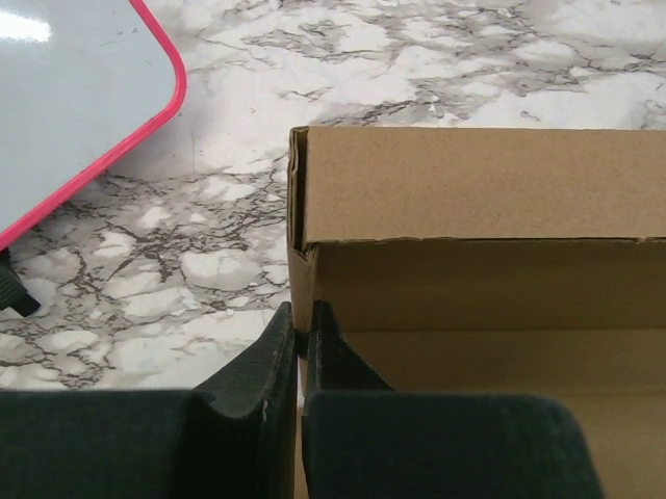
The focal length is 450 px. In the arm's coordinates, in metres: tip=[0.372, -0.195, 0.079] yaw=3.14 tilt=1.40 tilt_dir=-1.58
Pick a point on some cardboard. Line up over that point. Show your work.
Cardboard: pixel (531, 260)
Spot straight below the gripper: (306, 311)
Gap right in the picture ≈ 0.073 m
Gap up in the picture ≈ 0.012 m
Picture right, in the arm's axes = (cos(yaw), sin(yaw)) = (cos(3.14), sin(3.14)) = (-1.000, 0.002)
Picture up, in the arm's axes = (-sin(yaw), cos(yaw)) = (-0.002, -1.000)
Move = gap right × picture right + gap up × picture up = 0.073 × (-1.000, 0.002) + 0.012 × (-0.002, -1.000) = (-0.073, -0.012) m
New position = tip + move = (0.372, -0.195) + (-0.073, -0.012) = (0.299, -0.207) m
Distance to move = √((-0.073)² + (-0.012)²) = 0.074 m
Lined up to begin with (within 0.02 m)? 0.074 ≥ 0.02, so no
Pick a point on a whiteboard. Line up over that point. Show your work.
Whiteboard: pixel (31, 83)
Spot straight below the gripper: (306, 311)
Gap right in the picture ≈ -0.123 m
Gap up in the picture ≈ 0.106 m
Picture right, in the arm's axes = (cos(yaw), sin(yaw)) = (cos(3.14), sin(3.14)) = (-1.000, 0.002)
Picture up, in the arm's axes = (-sin(yaw), cos(yaw)) = (-0.002, -1.000)
Move = gap right × picture right + gap up × picture up = -0.123 × (-1.000, 0.002) + 0.106 × (-0.002, -1.000) = (0.123, -0.106) m
New position = tip + move = (0.372, -0.195) + (0.123, -0.106) = (0.495, -0.301) m
Distance to move = √(0.123² + (-0.106)²) = 0.162 m
Lined up to begin with (within 0.02 m)? 0.162 ≥ 0.02, so no
